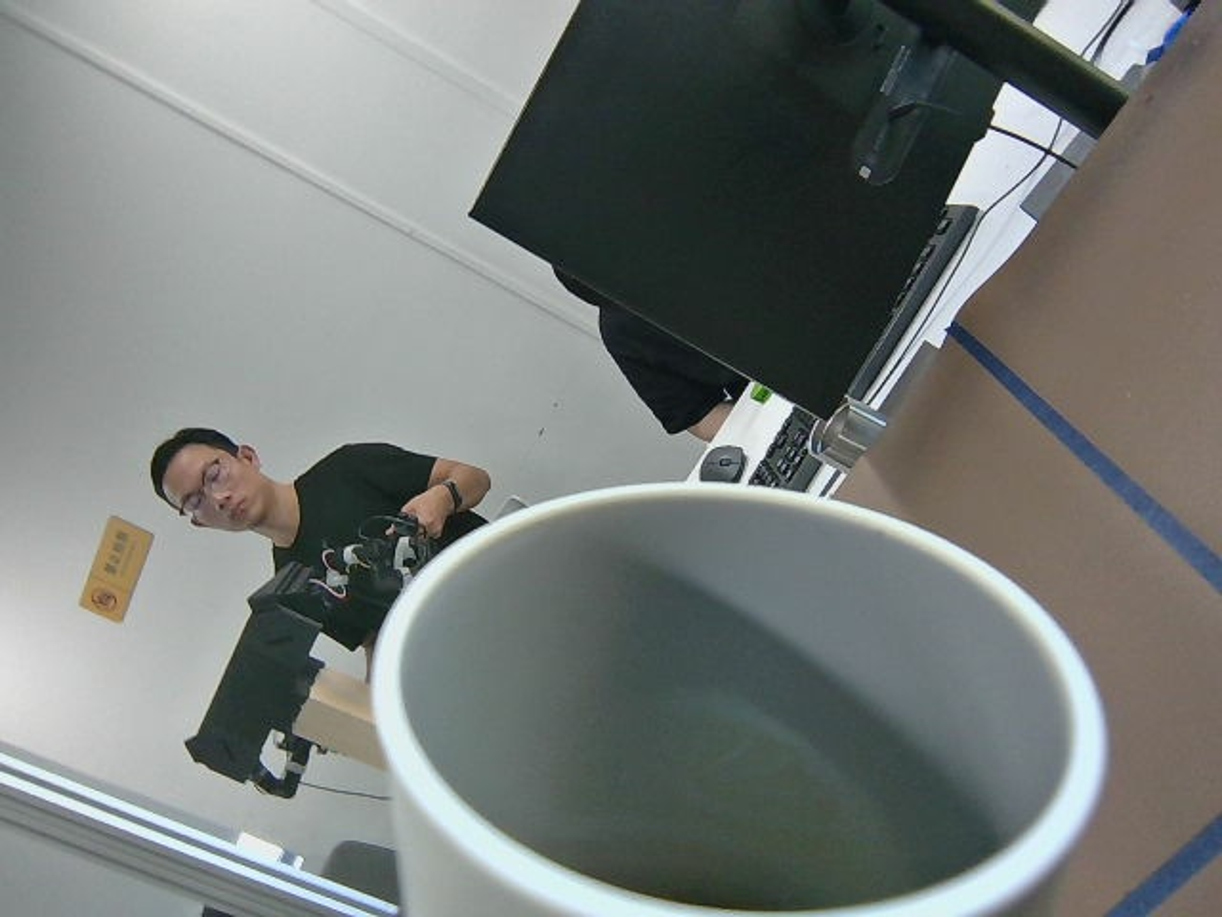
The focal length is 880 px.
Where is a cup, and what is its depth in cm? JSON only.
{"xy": [663, 698], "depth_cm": 15.3}
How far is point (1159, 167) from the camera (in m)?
0.508
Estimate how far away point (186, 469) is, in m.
1.807
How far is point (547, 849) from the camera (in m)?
0.150
